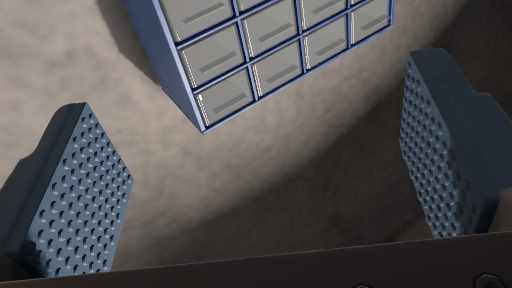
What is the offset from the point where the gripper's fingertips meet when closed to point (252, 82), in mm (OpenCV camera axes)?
(-4, -87, 486)

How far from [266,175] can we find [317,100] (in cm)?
22.6

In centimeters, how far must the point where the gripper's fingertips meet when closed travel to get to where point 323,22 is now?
54.2

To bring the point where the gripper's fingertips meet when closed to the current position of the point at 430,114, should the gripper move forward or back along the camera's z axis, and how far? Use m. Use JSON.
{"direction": "back", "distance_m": 0.031}

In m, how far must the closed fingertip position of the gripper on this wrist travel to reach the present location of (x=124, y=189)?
0.05

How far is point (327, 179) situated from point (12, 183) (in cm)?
113.4

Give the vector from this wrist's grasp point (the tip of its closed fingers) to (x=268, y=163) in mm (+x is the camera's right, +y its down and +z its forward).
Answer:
(32, 55, 873)

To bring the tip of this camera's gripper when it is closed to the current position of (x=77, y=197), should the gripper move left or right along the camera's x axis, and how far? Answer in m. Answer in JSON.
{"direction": "left", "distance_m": 0.048}

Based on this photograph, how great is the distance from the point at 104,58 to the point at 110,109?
9.2 centimetres

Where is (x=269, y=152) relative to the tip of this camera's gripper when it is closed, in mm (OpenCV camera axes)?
(34, 27, 852)

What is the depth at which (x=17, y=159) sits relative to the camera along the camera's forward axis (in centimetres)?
64.5

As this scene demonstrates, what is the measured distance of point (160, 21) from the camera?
48.3 cm

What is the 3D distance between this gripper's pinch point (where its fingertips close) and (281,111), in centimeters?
80.2

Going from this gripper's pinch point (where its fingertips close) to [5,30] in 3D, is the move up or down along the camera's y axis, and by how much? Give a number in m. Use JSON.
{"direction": "up", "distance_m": 0.145}

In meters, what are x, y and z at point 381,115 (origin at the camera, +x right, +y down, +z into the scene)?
(0.363, -0.083, 1.174)

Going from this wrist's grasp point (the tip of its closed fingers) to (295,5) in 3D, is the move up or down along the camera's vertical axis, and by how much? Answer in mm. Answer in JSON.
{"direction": "up", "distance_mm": 194}

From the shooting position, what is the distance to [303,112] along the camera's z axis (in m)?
0.97

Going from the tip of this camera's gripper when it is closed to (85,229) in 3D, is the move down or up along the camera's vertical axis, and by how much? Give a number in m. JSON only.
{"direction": "down", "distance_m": 0.030}

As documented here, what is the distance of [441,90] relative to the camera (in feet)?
0.32

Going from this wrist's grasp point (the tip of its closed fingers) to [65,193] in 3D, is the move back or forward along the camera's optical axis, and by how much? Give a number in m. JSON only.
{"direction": "back", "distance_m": 0.026}
